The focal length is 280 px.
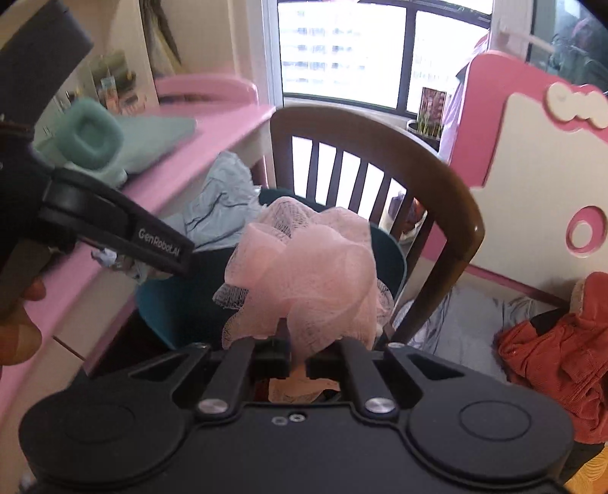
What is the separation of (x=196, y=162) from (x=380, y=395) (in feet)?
1.356

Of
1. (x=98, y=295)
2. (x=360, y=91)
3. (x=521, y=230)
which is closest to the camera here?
(x=98, y=295)

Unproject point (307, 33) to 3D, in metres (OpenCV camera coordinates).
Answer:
(0.070, -1.788, 1.728)

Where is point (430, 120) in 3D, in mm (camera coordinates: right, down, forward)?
(982, -1027, 1773)

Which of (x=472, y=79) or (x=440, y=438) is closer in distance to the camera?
(x=440, y=438)

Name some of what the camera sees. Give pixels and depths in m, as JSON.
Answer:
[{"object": "chair", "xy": [448, 205], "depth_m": 0.310}]

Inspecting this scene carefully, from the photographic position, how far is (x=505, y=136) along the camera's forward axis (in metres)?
0.339

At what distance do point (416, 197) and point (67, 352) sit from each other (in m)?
0.506

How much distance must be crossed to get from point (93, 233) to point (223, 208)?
115mm

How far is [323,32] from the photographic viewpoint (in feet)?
5.512

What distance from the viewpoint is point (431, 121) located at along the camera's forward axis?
5.811 ft

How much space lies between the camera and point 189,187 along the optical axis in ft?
1.248

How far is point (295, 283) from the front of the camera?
0.400 ft

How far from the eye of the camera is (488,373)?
39.3cm

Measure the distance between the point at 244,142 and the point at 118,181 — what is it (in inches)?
9.45

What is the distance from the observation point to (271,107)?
530 millimetres

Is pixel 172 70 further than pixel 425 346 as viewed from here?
Yes

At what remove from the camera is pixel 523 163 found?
347 mm
